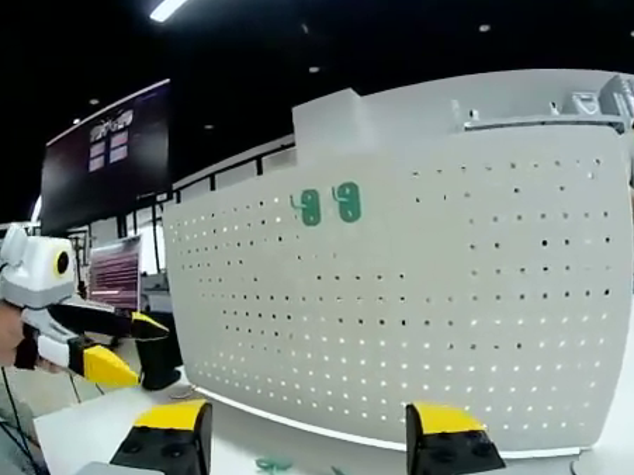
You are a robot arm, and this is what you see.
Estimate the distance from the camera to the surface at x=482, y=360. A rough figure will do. about 26 centimeters
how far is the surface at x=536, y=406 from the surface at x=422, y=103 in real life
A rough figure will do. about 290 centimeters
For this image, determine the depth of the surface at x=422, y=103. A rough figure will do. about 257 centimeters
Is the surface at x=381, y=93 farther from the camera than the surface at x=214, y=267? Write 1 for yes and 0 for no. 1
